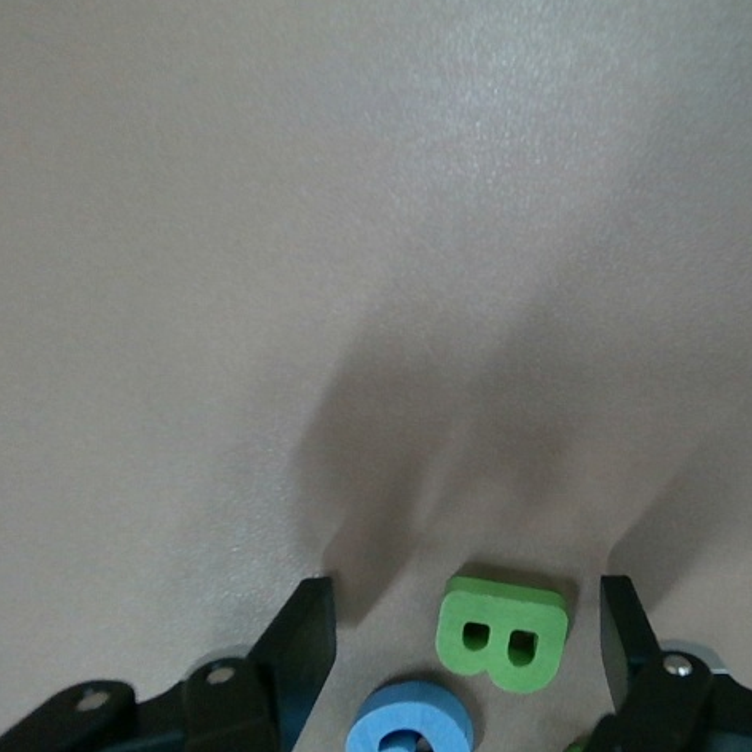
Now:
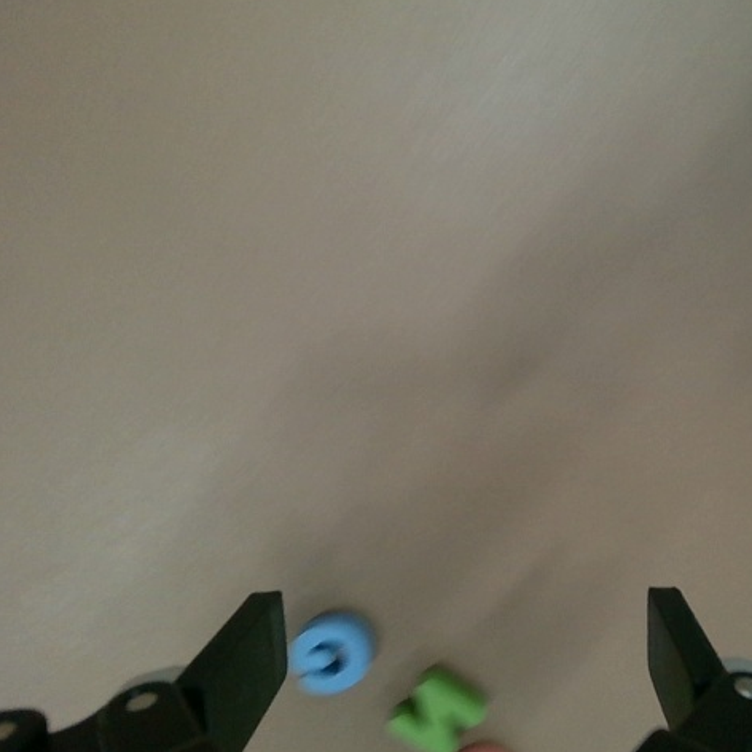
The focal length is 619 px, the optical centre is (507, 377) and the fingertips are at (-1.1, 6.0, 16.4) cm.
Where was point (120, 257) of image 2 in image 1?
out of view
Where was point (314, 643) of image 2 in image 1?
[387, 729]
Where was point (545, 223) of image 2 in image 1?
out of view
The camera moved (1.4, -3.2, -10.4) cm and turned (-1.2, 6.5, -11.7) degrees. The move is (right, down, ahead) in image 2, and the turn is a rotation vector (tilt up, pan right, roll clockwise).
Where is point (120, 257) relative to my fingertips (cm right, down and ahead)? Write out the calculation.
Match in image 1: out of view, so can't triangulate
Depth ≈ 22.9 cm
Right of the camera ≈ -14.5 cm
Down from the camera ≈ -4.5 cm
From the fingertips = (right, down, depth) − fingertips = (-14.5, -4.5, 22.9) − (-1.1, 6.0, 16.4) = (-13.4, -10.5, 6.5) cm
Between the fingers? no
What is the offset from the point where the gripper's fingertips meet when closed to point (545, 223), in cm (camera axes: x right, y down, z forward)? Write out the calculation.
Match in image 1: out of view, so can't triangulate
Depth ≈ 23.6 cm
Right of the camera = (x − centre x) × depth / focal length = (545 − 507) × 23.6 / 619 = 1.4 cm
Down from the camera = (y − centre y) × depth / focal length = (223 − 377) × 23.6 / 619 = -5.9 cm
From the fingertips = (right, down, depth) − fingertips = (1.4, -5.9, 23.6) − (-1.1, 6.0, 16.4) = (2.5, -11.9, 7.2) cm
Between the fingers? no
